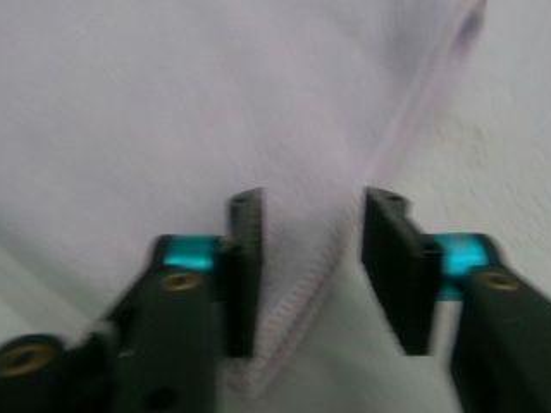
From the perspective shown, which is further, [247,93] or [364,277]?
[247,93]

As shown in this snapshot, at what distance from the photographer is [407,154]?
13.7 centimetres

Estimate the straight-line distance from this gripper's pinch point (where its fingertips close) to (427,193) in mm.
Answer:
48

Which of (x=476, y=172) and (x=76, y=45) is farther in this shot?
(x=76, y=45)

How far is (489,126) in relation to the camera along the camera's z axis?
5.66 inches

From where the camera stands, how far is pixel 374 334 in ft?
0.341

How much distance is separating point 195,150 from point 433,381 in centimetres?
10.2

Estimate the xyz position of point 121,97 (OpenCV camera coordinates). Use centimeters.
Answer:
(-6.5, -4.6, 15.7)

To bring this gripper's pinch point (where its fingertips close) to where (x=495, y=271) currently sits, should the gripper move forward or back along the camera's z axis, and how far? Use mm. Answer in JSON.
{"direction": "back", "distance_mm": 42}

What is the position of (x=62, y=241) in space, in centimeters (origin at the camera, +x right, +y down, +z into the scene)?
(-6.9, 1.1, 12.1)

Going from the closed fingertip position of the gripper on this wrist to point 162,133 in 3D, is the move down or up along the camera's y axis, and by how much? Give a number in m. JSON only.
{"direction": "up", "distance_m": 0.037}

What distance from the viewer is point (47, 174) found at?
0.446ft

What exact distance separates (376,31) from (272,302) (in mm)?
139

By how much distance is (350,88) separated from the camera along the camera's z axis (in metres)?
0.152

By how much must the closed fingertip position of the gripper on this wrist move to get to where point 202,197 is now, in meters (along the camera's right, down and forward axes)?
(-0.032, -0.011, 0.005)

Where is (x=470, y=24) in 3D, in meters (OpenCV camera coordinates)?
(0.093, -0.087, 0.178)

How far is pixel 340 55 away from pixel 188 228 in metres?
0.106

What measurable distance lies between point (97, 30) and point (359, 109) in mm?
135

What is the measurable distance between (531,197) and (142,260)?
131 mm

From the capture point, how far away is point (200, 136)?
13.8 cm

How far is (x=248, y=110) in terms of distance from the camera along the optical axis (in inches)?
5.60

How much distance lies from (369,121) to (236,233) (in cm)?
8.6

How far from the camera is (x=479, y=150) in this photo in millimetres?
137

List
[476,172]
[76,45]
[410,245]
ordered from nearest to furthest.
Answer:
[410,245] < [476,172] < [76,45]

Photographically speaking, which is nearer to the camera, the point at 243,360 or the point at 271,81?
the point at 243,360

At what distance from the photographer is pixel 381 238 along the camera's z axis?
0.086 metres

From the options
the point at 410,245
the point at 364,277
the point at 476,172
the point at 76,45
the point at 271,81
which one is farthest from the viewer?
the point at 76,45
